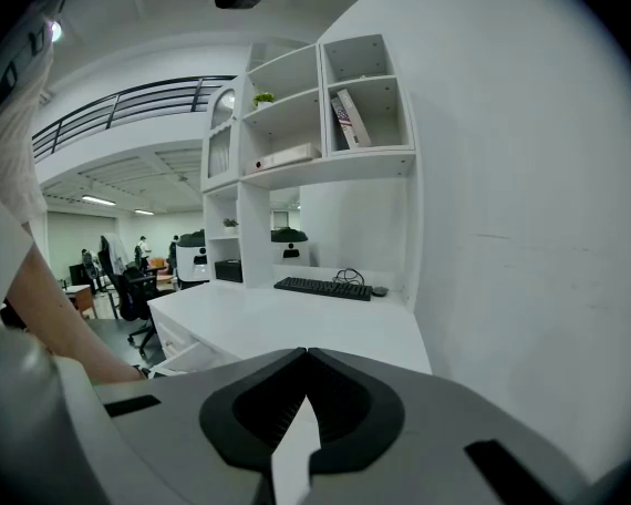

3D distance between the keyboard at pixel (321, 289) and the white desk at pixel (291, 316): 24.0 cm.
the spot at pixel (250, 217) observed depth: 76.3 cm.
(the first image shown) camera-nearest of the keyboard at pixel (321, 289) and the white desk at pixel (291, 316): The white desk.
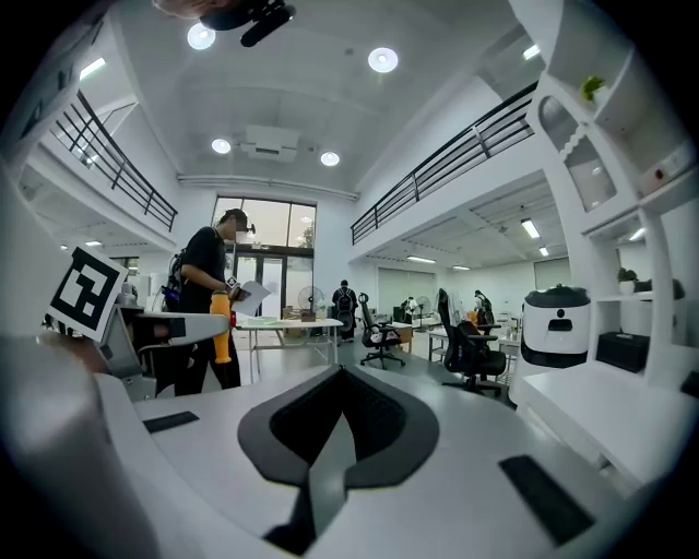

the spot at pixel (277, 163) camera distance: 397.0 cm.
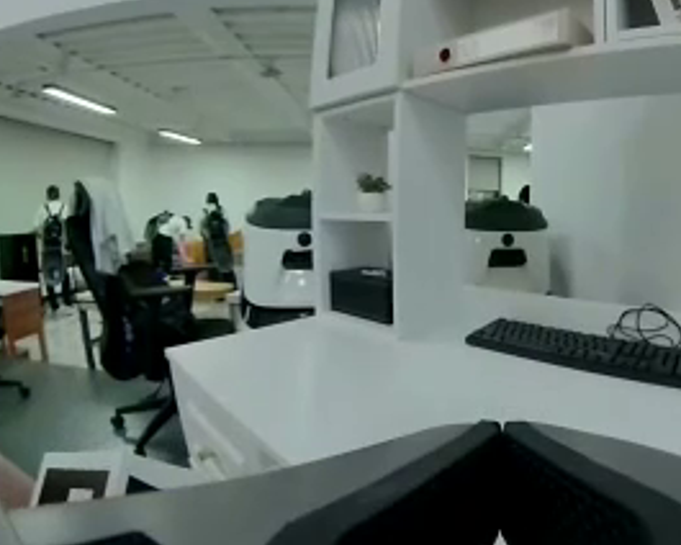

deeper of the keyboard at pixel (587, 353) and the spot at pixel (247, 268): The spot at pixel (247, 268).
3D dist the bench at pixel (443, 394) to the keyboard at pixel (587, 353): 27.7 cm.
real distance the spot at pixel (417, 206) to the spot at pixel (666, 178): 75.7 cm.
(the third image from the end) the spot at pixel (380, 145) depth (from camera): 68.0 cm.
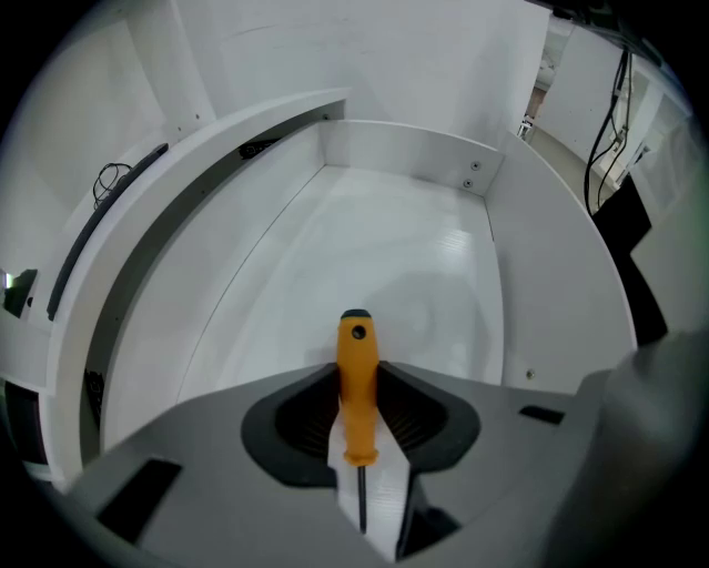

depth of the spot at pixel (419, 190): 23.6 cm.
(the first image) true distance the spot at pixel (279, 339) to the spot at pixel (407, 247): 59.9 cm.
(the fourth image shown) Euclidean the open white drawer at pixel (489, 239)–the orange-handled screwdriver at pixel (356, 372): 23.5 cm.
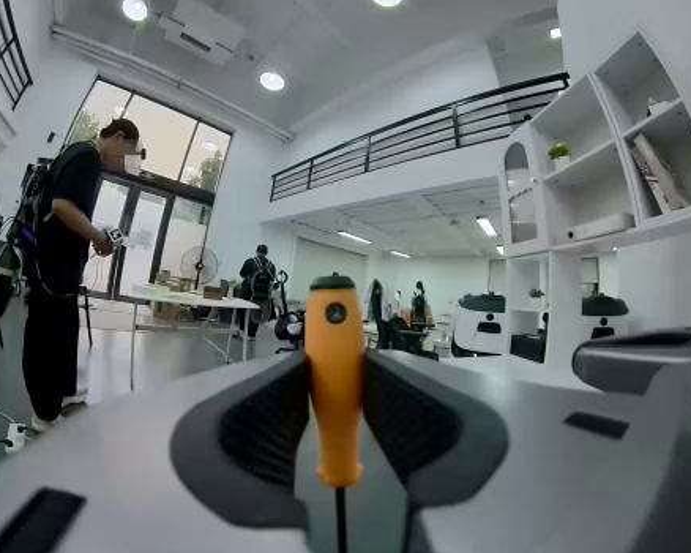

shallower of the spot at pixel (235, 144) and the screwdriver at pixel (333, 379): The screwdriver at pixel (333, 379).
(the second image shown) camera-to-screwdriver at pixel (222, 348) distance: 17.2 cm.
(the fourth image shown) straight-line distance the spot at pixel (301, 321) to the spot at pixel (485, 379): 17.6 cm.
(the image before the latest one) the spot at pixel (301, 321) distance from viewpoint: 14.6 cm.
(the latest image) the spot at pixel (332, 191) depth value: 400.3 cm.
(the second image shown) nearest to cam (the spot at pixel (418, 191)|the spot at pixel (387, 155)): The spot at pixel (418, 191).
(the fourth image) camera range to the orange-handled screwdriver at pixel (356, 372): 9.4 cm.
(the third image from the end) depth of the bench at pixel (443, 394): 56.3 cm.
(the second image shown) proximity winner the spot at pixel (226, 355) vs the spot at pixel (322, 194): The spot at pixel (226, 355).
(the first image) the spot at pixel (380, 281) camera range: 78.8 cm.
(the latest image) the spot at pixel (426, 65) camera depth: 318.3 cm.
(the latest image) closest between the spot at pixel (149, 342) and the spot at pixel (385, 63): The spot at pixel (149, 342).
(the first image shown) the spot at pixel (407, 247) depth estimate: 65.2 cm.
